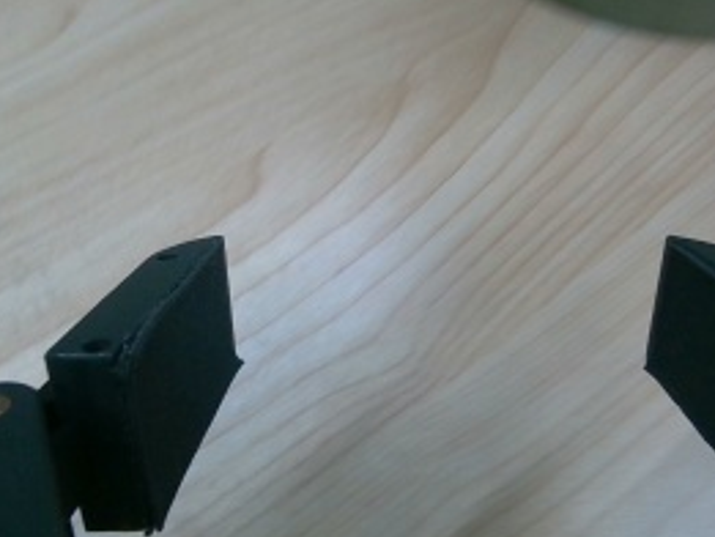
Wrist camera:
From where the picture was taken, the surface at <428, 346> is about 14 cm away.
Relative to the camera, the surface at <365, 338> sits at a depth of 14 cm.
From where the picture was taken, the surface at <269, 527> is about 12 cm away.
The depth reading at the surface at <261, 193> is 17 cm.
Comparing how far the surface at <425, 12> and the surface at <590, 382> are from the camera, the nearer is the surface at <590, 382>.
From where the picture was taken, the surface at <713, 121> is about 17 cm away.
